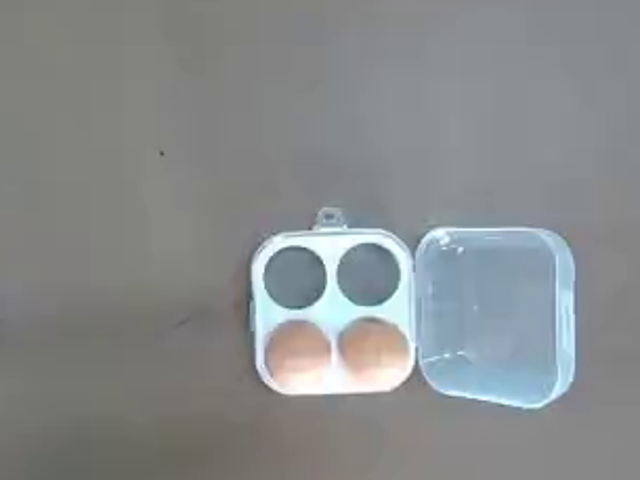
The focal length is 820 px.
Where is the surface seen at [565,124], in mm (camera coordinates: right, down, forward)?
(161, -75, 538)

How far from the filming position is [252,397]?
547 mm

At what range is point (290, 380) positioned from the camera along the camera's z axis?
1.645ft

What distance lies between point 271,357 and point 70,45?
24.2 centimetres

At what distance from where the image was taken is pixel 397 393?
545 millimetres

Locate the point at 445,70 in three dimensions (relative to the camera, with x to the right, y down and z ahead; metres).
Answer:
(0.082, -0.109, 0.538)

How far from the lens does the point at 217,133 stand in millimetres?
542

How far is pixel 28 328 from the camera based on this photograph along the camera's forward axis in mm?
548

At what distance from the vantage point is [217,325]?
0.55m

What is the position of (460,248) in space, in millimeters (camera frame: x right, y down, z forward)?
(88, 6, 507)

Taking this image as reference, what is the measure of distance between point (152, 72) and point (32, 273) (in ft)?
0.51

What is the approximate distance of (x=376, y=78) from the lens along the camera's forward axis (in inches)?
21.23

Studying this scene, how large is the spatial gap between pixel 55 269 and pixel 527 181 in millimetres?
319

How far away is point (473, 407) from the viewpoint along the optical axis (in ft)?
1.79

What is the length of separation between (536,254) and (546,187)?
0.320 ft

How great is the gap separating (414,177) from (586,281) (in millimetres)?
135

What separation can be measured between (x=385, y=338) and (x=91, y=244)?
206 millimetres

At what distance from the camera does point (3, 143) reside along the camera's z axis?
21.42 inches
